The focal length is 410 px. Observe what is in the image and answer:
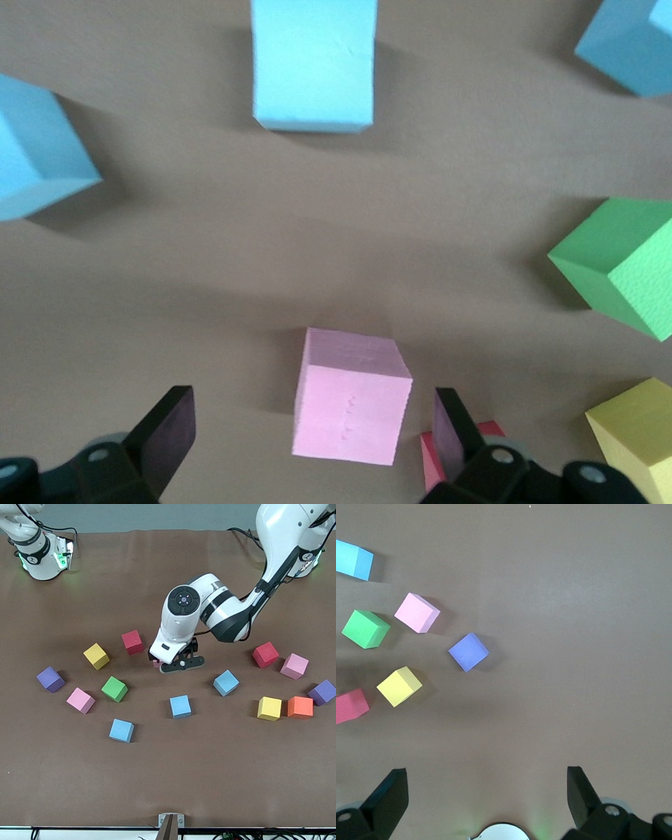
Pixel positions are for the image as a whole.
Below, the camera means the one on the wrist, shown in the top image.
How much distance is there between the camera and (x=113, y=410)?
0.947 ft

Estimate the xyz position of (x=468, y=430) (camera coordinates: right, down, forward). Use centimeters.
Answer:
(3.8, 5.2, 12.0)

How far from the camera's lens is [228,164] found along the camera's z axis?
260 mm

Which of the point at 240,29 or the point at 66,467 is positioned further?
the point at 240,29

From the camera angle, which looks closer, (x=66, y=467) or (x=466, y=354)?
(x=66, y=467)

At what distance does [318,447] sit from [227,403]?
9.0 cm

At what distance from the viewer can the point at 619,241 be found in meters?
0.242

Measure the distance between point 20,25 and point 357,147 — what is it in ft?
0.687

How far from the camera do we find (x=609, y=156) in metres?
0.278

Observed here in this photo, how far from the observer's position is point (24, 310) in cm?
27.0

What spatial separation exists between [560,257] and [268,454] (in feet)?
0.830

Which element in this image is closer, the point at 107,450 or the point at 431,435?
the point at 107,450

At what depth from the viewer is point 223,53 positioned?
0.247 metres

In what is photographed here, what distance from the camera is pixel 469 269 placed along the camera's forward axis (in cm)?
28.7

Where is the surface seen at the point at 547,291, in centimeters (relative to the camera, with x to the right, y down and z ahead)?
(15.1, 2.5, 29.5)

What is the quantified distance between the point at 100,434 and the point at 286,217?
208 mm

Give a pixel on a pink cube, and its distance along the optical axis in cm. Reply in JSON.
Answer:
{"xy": [350, 396], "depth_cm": 23.1}

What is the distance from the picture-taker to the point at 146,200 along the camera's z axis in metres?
0.261
